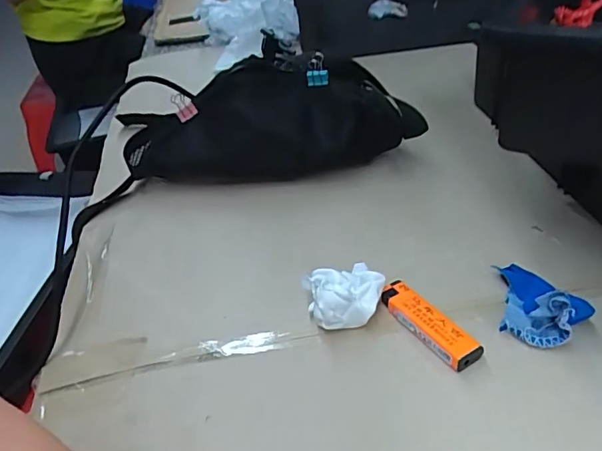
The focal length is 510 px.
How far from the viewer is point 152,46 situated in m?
0.825

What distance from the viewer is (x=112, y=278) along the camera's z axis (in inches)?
16.90

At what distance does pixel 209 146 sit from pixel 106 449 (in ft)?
0.928

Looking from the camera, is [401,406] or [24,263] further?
[24,263]

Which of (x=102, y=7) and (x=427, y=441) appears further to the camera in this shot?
(x=102, y=7)

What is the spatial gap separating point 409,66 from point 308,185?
358mm

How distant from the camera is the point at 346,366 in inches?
13.42

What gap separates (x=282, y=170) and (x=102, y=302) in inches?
8.13

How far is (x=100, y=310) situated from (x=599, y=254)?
1.299 ft

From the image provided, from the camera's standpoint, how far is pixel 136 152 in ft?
1.671

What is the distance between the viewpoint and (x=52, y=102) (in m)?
1.204

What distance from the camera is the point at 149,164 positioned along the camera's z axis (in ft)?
1.674

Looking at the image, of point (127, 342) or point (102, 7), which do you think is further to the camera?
point (102, 7)

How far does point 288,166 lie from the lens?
0.506 m

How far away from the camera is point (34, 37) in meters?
1.189

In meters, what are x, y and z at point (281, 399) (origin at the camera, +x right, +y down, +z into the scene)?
(-0.012, 0.110, 0.324)

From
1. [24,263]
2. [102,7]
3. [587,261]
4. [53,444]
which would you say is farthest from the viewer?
[102,7]

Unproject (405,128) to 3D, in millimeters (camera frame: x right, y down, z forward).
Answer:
(102, -96, 502)

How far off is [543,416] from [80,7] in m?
1.238

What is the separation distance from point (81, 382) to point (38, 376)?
4.0 centimetres

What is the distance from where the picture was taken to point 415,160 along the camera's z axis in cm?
53.4

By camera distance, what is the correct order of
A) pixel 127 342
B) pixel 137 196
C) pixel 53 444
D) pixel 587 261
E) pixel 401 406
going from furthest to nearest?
1. pixel 137 196
2. pixel 587 261
3. pixel 127 342
4. pixel 401 406
5. pixel 53 444

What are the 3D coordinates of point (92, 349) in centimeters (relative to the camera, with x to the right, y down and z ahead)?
(-15.1, 9.0, 37.1)
